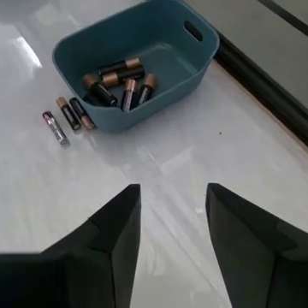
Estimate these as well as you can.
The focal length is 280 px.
The blue bin at (169, 75) is located 248 millimeters from the end effector's fingertips.
